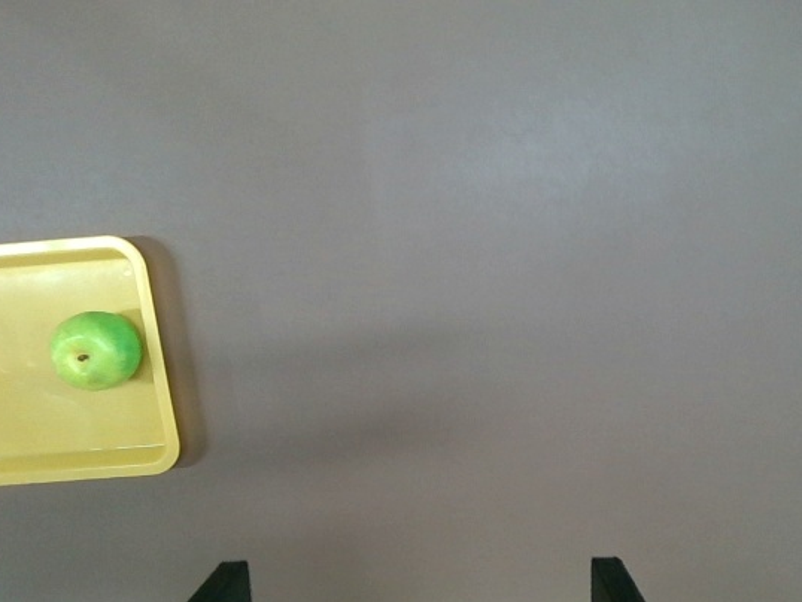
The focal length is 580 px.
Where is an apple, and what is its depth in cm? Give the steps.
Pixel: (96, 349)
Edge pixels: (96, 312), (96, 391)
Span in the image = 391 - 312 = 79 px
Actual span ≈ 8.1 cm
Distance = focal length × actual span / span in the image = 580 × 8.1 / 79 = 59.5 cm
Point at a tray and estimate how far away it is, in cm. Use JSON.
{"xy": [69, 459], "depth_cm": 65.6}
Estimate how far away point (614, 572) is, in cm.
13.5
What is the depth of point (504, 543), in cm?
68.4
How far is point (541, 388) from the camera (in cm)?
64.2
